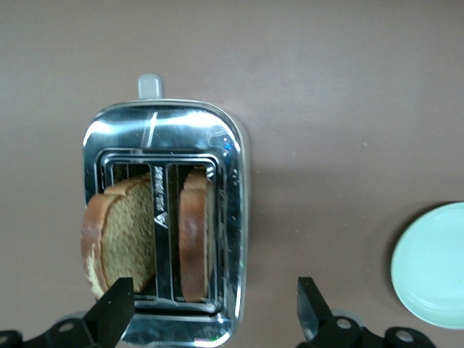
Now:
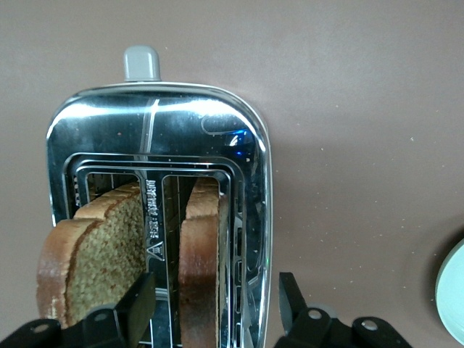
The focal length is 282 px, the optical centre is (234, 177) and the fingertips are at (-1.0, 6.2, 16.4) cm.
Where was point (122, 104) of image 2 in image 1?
[138, 114]
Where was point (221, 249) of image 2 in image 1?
[208, 214]
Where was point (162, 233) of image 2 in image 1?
[166, 207]
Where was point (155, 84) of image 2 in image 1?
[160, 100]
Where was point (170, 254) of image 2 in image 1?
[172, 224]
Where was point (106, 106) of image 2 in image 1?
[127, 115]
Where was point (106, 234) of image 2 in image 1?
[125, 206]
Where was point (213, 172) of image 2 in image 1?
[203, 161]
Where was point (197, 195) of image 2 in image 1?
[191, 177]
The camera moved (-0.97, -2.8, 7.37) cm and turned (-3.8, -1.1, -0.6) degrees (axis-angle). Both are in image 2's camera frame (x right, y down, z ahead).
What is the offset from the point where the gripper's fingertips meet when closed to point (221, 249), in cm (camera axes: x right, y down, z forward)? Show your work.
Match in image 1: (208, 214)
Lens distortion: small
Corrected for the turn = (208, 214) rotated by (3.8, 1.1, 0.6) degrees = (213, 195)
Shift in y = 195 - 249 = -54 px
Pixels from centre = 195 - 177 = 18 px
Depth = (focal length × move down - pixels from centre × move ahead) / shift = (282 × (-2.8) - 18 × 7.37) / (-54) = (-789.6 - 132.66) / (-54) = -922.26 / (-54) = 17.1 cm
Right of the camera = (x - centre x) × depth / focal length = (221 - 234) × 17.1 / 282 = -0.8 cm
Down from the camera = (y - centre y) × depth / focal length = (249 - 177) × 17.1 / 282 = 4.4 cm
From the fingertips = (right, down, depth) - fingertips = (-0.8, 4.4, 17.1) - (-1.0, 6.2, 16.4) = (0.2, -1.8, 0.7) cm
If I closed now, would that point be between the fingertips? maybe
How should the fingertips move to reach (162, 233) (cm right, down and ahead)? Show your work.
Match in image 1: (166, 207)
Lens distortion: small
Corrected for the turn = (166, 207) rotated by (3.8, 1.1, 0.6) degrees = (172, 187)
Shift in y = 187 - 233 = -46 px
Pixels from centre = 187 - 177 = 10 px
Depth = (focal length × move down - pixels from centre × move ahead) / shift = (282 × (-2.8) - 10 × 7.37) / (-46) = (-789.6 - 73.7) / (-46) = -863.3 / (-46) = 18.8 cm
Right of the camera = (x - centre x) × depth / focal length = (162 - 234) × 18.8 / 282 = -4.8 cm
Down from the camera = (y - centre y) × depth / focal length = (233 - 177) × 18.8 / 282 = 3.7 cm
From the fingertips = (right, down, depth) - fingertips = (-4.8, 3.7, 18.8) - (-1.0, 6.2, 16.4) = (-3.8, -2.5, 2.4) cm
If I closed now, would that point be between the fingertips? no
